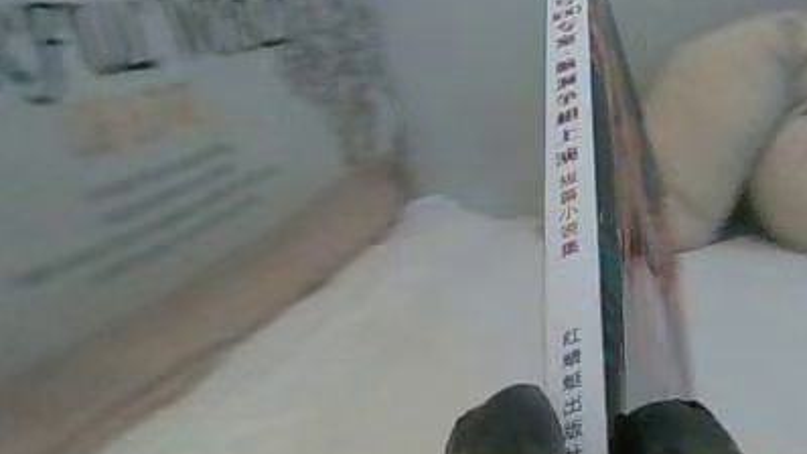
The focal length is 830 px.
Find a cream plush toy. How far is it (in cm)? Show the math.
Position in the image: (745, 104)
Edge pixels: (751, 18), (805, 249)
Size in pixels = √((805 - 751)² + (249 - 18)²) = 237 px
True size ≈ 29.2 cm
Depth = focal length · true size / size in pixels = 830 · 29.2 / 237 = 102.3 cm
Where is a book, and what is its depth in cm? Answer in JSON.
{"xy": [613, 313], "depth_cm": 10.4}
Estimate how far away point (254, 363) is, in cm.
75.6
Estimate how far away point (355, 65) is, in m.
1.137
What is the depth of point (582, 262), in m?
0.104
